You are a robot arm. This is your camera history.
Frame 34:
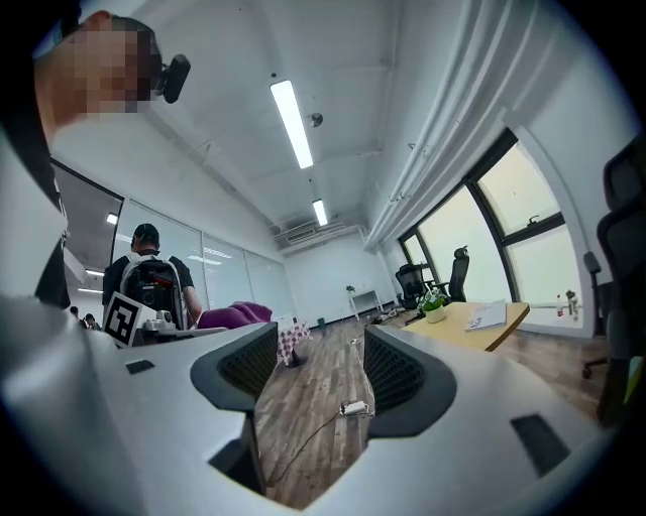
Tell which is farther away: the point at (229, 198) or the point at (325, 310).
The point at (325, 310)
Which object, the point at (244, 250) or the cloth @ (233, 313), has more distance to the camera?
The point at (244, 250)
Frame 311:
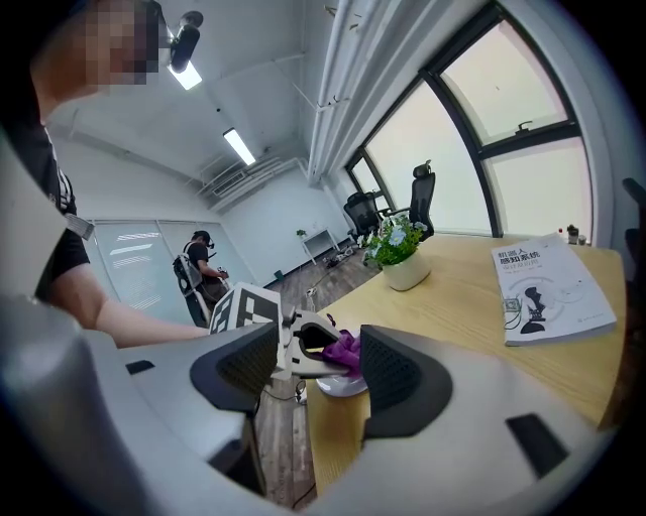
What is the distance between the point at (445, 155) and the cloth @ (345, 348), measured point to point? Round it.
About 6 feet
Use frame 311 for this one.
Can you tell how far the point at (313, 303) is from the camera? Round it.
About 7 feet
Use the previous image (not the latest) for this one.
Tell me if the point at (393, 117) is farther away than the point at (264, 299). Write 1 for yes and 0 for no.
0
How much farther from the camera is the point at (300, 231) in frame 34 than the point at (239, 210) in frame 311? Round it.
2 feet
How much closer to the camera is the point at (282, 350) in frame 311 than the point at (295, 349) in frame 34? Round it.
10 feet
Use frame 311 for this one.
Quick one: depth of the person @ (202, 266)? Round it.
About 4 feet
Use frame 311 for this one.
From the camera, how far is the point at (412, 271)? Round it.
About 1 foot
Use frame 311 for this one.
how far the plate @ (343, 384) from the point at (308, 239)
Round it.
About 12 feet
